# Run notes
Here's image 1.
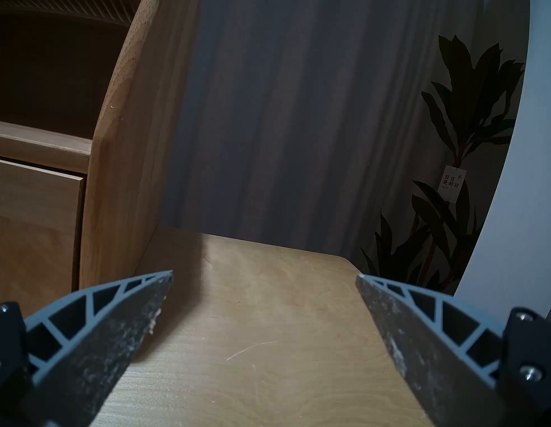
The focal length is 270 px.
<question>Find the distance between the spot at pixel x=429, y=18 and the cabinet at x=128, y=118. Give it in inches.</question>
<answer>57 inches.</answer>
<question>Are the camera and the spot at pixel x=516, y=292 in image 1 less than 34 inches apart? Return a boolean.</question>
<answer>True</answer>
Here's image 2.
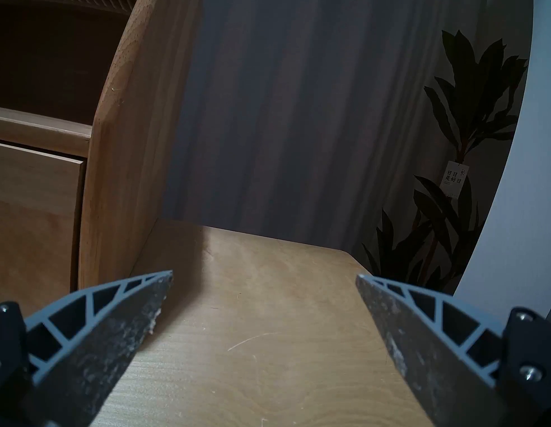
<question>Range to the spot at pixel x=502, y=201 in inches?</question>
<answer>21 inches.</answer>
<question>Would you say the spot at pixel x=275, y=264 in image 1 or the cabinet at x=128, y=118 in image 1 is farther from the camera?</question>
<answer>The spot at pixel x=275, y=264 in image 1.</answer>
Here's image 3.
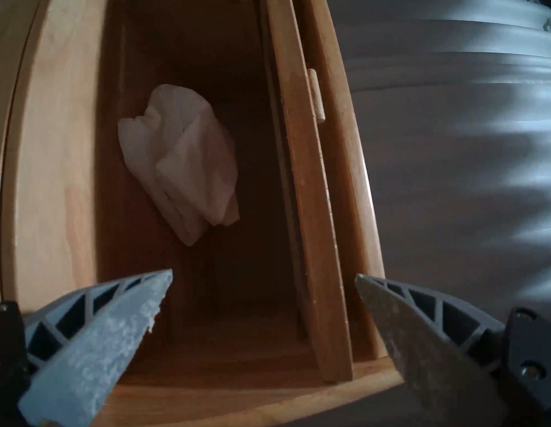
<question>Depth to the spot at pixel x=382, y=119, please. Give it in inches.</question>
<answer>42 inches.</answer>
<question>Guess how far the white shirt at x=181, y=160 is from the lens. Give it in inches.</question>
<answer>10 inches.</answer>
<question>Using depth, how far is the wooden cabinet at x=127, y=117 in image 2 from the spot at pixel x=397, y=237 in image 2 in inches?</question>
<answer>52 inches.</answer>
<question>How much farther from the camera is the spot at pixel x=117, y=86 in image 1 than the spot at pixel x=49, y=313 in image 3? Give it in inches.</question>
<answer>4 inches.</answer>
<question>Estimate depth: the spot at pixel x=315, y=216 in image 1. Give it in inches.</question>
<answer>46 inches.</answer>
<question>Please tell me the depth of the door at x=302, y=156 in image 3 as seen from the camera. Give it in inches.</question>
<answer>7 inches.</answer>
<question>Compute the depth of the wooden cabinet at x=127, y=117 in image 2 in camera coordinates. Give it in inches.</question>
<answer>7 inches.</answer>
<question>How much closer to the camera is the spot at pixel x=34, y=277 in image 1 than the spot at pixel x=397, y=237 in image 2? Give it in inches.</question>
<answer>44 inches.</answer>
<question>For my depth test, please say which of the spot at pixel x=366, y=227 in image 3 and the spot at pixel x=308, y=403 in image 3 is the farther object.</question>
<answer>The spot at pixel x=366, y=227 in image 3.</answer>
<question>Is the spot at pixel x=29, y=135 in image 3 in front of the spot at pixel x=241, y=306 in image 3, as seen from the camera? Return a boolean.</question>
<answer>True</answer>
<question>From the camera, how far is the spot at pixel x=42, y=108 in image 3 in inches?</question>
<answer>6 inches.</answer>
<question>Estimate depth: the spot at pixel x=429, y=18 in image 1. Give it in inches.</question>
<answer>42 inches.</answer>
